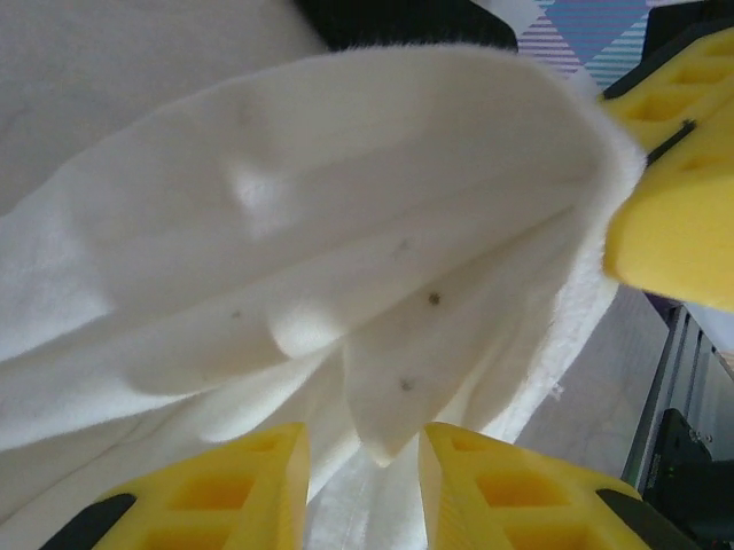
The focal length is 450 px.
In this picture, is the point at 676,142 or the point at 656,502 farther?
the point at 656,502

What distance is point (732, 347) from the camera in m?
0.617

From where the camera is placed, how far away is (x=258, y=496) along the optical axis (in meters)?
0.064

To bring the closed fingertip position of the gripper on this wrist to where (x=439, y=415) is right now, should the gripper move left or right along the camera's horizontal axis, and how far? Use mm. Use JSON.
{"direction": "right", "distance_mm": 20}

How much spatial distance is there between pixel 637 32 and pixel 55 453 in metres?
0.683

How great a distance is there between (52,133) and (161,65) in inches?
3.65

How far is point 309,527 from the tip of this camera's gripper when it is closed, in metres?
0.166

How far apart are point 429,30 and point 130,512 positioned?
471mm

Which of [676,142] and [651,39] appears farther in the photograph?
[651,39]

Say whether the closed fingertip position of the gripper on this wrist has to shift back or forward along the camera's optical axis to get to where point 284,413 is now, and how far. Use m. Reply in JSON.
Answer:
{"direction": "forward", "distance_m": 0.133}

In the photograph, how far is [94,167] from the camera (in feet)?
0.771

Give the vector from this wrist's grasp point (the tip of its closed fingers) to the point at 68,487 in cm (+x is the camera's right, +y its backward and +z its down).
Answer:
(-12.0, -9.0, 5.1)

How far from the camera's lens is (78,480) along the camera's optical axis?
7.29 inches

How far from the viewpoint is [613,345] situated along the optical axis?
1.564 ft

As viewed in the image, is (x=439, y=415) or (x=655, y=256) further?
(x=439, y=415)

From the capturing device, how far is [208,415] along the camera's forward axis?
21.5 cm

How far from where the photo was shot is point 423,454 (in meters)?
0.088

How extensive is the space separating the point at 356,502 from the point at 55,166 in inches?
9.43

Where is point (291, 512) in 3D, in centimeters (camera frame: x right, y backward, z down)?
(-1.1, -7.5, 3.9)

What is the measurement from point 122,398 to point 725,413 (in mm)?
681

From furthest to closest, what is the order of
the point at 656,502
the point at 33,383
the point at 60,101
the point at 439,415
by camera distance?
the point at 656,502 → the point at 60,101 → the point at 33,383 → the point at 439,415

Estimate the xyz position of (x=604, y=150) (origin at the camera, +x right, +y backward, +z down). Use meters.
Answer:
(0.043, -0.079, -0.022)

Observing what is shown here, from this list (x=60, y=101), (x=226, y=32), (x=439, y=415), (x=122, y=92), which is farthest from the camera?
(x=226, y=32)

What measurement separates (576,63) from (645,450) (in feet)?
1.558

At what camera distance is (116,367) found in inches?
7.74

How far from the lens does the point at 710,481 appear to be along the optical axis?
379 mm

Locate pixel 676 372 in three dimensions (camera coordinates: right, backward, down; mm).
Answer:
(375, -530, 115)
